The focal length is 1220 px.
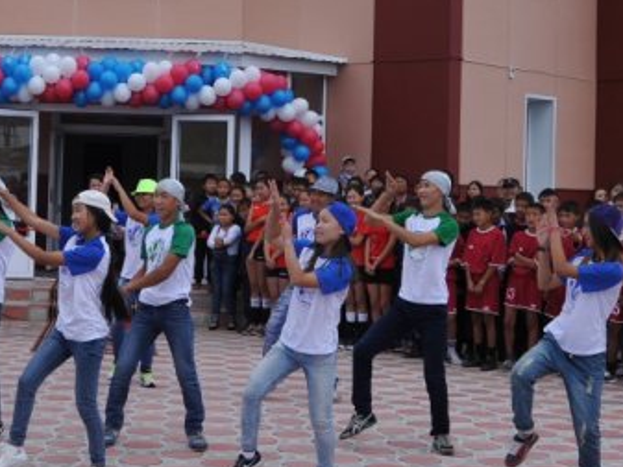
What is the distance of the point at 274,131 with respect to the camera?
55.4 feet

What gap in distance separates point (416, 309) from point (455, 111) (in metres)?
8.64

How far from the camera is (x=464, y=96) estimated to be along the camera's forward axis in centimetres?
1720

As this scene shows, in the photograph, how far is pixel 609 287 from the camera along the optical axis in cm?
770

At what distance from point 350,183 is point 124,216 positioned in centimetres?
269

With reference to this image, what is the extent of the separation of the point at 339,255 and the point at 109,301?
1428 millimetres

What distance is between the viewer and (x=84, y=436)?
8696 mm

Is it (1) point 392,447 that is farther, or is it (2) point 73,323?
(1) point 392,447

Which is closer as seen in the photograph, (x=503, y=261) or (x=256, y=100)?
(x=503, y=261)

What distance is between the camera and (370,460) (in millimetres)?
8498

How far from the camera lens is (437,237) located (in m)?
8.49

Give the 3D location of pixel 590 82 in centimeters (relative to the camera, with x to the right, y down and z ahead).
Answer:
(421, -235, 1959)

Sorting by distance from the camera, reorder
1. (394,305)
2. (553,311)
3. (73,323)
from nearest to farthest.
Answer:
1. (73,323)
2. (394,305)
3. (553,311)

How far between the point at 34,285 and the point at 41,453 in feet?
26.2

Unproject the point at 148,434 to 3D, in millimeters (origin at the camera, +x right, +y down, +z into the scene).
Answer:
(-1181, 1464, 8930)

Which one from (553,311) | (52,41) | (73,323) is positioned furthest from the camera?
(52,41)

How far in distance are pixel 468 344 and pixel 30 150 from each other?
256 inches

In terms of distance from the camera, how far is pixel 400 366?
1343 cm

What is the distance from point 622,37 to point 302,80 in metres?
5.13

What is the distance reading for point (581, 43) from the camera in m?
19.4

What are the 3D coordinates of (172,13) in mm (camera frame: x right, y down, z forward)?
(-2134, -3422, 18822)

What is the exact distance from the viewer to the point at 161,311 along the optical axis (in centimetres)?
834
